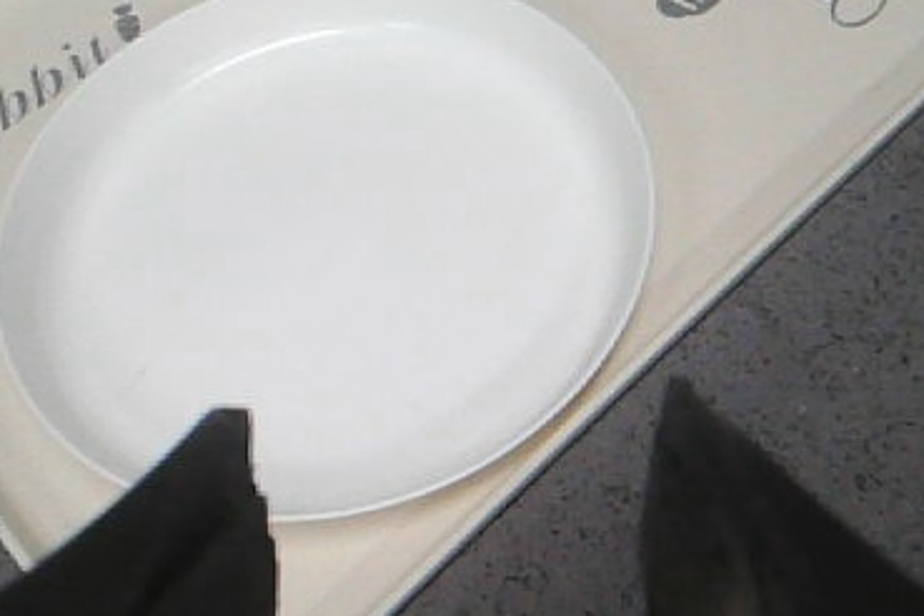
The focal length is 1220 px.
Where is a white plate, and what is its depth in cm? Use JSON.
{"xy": [346, 209], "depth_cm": 36.3}
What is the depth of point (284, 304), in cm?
34.6
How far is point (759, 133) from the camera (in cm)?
36.5
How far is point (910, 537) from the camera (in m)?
0.29
